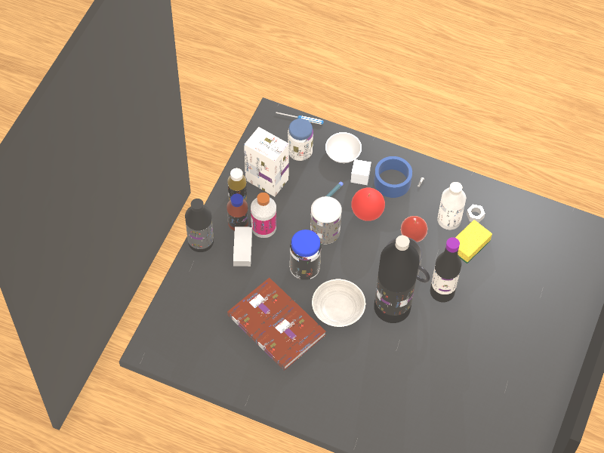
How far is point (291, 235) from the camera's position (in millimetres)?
3307

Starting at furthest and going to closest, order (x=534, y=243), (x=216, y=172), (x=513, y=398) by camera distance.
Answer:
(x=216, y=172), (x=534, y=243), (x=513, y=398)

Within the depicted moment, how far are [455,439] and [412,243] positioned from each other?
483 millimetres

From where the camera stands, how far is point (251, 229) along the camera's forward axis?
10.779 ft

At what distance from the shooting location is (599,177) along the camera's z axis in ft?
13.704

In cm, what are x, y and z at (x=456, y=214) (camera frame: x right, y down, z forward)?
(37.4, -3.0, 325.9)

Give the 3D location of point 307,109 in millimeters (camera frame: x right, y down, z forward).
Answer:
(18, -375, 4293)

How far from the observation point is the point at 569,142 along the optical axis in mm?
4242

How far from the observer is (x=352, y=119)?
4.275m

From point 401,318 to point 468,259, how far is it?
0.761 ft

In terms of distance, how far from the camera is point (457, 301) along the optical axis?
321.9 cm

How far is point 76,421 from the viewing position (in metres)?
3.736

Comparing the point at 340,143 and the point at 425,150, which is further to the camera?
the point at 425,150

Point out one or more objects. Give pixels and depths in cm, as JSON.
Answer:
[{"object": "bowl", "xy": [343, 147], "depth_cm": 343.7}, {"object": "bottle", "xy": [446, 272], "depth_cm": 309.7}]

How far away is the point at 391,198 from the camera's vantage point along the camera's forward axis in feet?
11.043

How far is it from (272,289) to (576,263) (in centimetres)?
74.5

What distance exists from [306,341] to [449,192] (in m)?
0.497

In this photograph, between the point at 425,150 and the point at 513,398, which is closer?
the point at 513,398
